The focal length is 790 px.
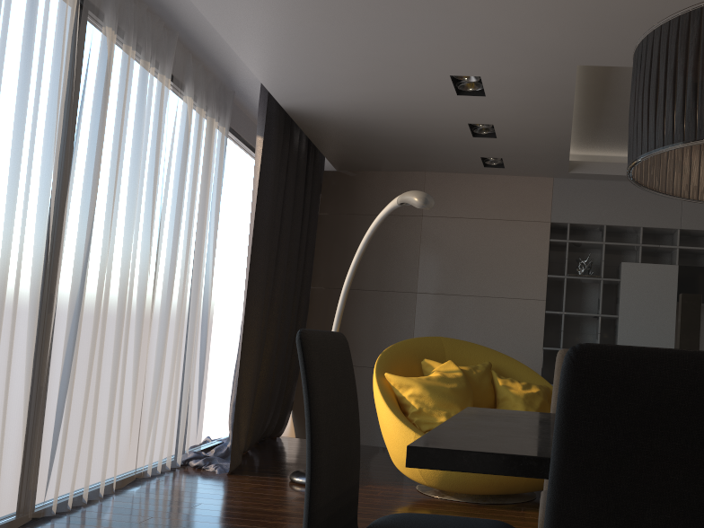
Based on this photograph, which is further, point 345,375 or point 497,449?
point 345,375

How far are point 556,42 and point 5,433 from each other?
3095mm

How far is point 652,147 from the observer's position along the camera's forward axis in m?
1.71

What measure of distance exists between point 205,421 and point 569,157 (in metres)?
3.73

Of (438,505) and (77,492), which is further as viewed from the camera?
(438,505)

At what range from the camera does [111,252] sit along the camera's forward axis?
441 cm

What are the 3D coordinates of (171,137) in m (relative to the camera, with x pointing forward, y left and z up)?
(5.10, 1.08, 0.77)

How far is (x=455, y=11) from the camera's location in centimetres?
369

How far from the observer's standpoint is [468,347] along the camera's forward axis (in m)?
5.73

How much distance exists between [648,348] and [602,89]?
4455mm

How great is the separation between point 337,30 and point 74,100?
1289mm

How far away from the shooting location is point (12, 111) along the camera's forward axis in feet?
11.4

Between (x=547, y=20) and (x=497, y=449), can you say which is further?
(x=547, y=20)

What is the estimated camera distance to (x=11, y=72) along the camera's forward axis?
11.5 feet

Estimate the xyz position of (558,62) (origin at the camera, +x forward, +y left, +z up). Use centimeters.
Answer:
(416, -110, 108)

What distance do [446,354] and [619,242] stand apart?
7.90 ft

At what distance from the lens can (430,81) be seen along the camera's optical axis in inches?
186

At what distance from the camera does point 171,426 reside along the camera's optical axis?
5355 mm

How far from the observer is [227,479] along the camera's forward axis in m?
5.17

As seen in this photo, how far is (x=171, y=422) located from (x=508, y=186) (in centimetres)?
348

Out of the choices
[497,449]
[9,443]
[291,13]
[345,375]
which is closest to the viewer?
[497,449]

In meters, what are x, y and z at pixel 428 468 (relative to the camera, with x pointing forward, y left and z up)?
(1.43, -0.14, -0.37)

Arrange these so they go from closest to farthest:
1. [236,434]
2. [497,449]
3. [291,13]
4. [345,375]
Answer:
1. [497,449]
2. [345,375]
3. [291,13]
4. [236,434]
